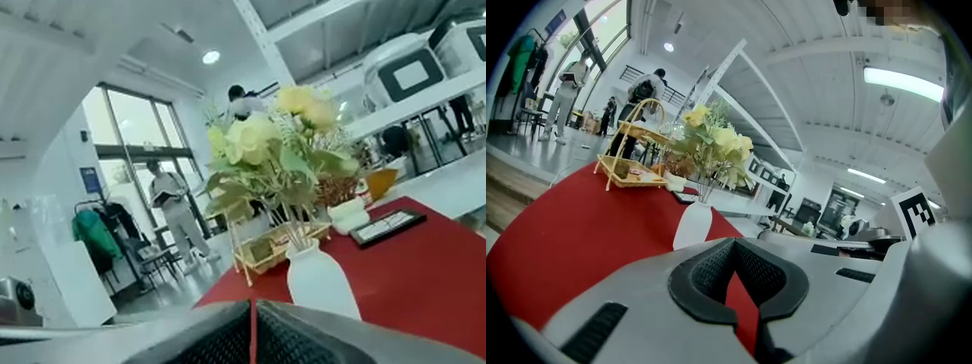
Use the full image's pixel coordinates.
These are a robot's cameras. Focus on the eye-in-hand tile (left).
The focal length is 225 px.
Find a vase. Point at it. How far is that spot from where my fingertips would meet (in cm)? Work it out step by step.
Where the fingertips would meet: at (242, 299), depth ≈ 10.7 cm
Vase: at (321, 282), depth ≈ 20.2 cm
Ahead = object depth - fingertip depth = 20.2 - 10.7 = 9.5 cm
Right of the fingertips ≈ 6.8 cm
Down from the fingertips ≈ 3.1 cm
Straight-line distance = √(ahead² + right² + down²) = √(9.5² + 6.8² + 3.1²) = 12.1 cm
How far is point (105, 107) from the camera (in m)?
4.17
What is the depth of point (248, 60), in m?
5.30
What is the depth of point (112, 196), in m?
3.40
